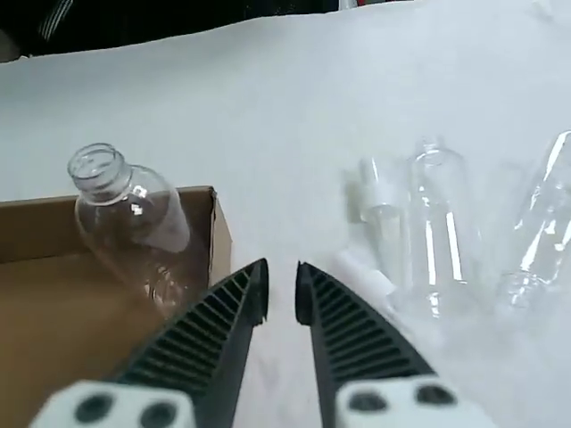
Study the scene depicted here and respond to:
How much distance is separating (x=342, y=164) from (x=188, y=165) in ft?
0.366

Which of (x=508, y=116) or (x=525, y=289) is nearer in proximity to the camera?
(x=525, y=289)

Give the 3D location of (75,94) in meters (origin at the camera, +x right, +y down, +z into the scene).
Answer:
(-0.189, -0.104, 0.351)

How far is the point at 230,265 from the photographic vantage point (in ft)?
0.798

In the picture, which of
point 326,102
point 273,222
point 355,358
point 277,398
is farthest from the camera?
point 326,102

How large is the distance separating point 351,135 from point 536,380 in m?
0.190

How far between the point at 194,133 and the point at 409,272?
0.631 ft

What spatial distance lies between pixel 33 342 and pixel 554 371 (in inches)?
10.77

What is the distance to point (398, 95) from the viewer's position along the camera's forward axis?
322 mm

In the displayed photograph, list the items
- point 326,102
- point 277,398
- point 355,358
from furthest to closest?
point 326,102
point 277,398
point 355,358

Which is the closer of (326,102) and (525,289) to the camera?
(525,289)

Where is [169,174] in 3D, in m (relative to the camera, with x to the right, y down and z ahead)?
(-0.089, -0.029, 0.290)

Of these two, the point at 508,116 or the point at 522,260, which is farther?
the point at 508,116

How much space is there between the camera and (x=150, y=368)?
0.086 metres

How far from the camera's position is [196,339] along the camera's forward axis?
0.318ft

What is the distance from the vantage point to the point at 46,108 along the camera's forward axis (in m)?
0.343

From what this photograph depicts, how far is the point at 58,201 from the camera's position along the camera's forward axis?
0.210 metres

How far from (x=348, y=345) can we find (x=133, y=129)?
28.3 cm

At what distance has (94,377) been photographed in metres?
0.210

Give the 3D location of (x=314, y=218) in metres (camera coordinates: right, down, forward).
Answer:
(0.014, 0.003, 0.259)

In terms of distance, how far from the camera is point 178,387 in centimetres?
8.1

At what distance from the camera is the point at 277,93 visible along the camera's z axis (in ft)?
1.098

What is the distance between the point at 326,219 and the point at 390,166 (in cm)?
6.3
